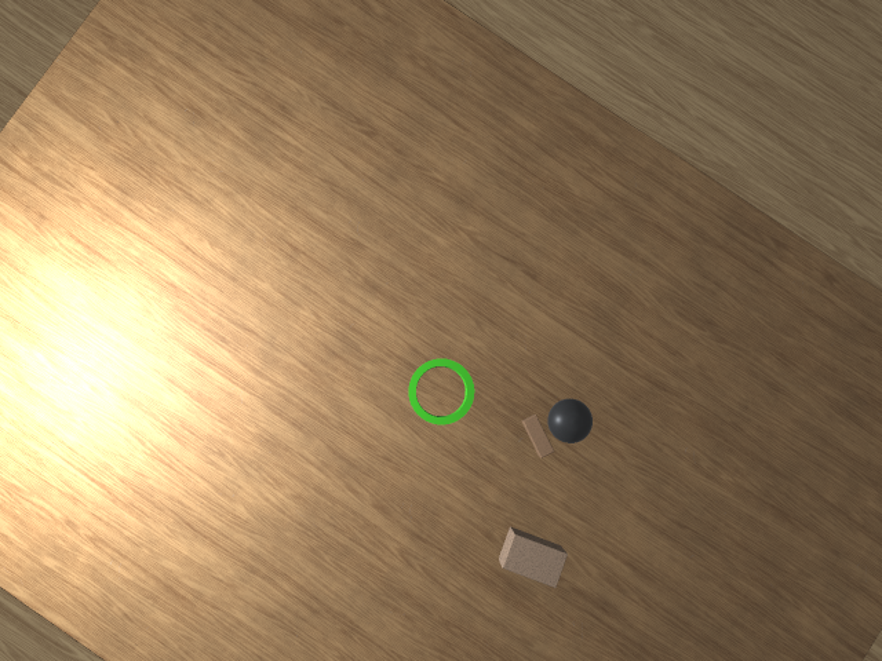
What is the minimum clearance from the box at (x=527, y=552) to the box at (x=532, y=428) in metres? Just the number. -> 0.114
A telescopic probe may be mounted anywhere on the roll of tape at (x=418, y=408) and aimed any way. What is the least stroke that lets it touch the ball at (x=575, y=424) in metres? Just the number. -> 0.116
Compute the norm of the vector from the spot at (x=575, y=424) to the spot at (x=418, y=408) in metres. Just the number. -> 0.231
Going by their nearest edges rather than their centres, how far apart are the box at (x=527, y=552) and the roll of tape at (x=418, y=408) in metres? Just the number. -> 0.182
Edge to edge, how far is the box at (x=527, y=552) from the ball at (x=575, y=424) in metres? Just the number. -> 0.149
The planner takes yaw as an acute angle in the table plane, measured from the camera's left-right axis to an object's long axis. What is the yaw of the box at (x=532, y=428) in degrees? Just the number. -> 64
